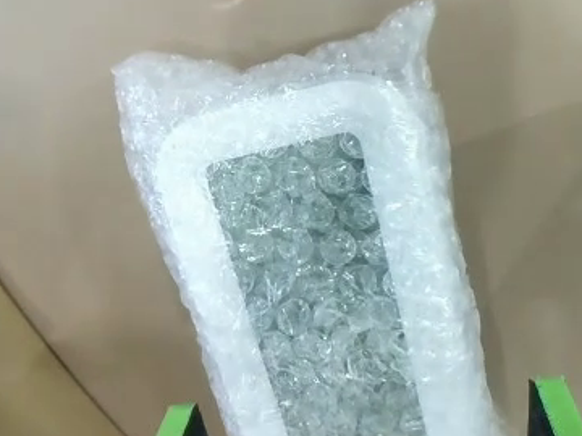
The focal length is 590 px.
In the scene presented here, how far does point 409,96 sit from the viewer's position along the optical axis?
13.8 cm

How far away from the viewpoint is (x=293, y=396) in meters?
0.162

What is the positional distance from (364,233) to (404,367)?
40mm

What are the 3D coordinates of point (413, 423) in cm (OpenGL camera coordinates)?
(3.4, -5.9, -15.9)

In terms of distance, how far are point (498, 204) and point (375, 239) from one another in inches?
2.65

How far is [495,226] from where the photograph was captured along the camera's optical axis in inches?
7.62

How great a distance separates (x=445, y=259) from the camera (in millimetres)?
146

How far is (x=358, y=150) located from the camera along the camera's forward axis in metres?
0.141

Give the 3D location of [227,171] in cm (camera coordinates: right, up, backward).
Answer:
(-1.6, 1.2, -14.7)

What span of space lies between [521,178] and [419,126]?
0.068 m

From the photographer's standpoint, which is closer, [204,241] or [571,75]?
[204,241]

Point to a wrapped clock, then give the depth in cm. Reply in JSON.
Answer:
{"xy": [324, 330], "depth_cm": 15.5}

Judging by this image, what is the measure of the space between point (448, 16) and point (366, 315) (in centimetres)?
9.9

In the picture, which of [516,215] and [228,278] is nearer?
[228,278]

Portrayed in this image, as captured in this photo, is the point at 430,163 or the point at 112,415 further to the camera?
the point at 112,415

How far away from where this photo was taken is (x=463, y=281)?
0.152 m

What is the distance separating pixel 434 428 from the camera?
6.22 inches

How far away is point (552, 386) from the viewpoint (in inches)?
4.81
